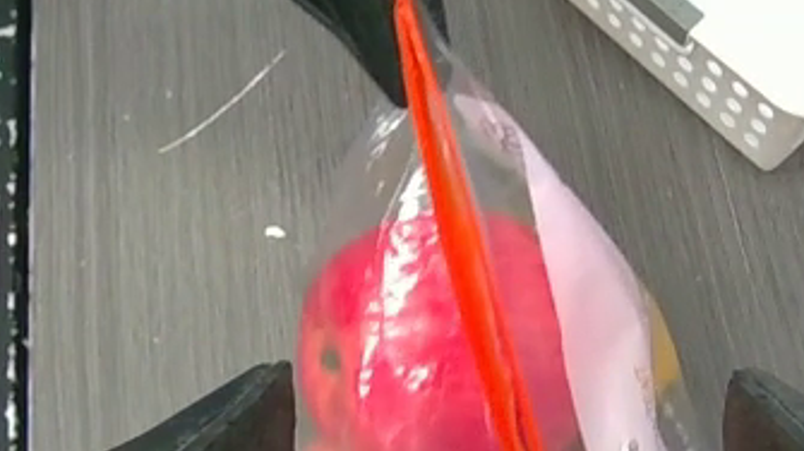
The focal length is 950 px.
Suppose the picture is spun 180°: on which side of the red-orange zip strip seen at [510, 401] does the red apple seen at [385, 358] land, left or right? right
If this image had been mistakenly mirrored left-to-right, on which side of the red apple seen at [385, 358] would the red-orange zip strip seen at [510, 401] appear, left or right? left
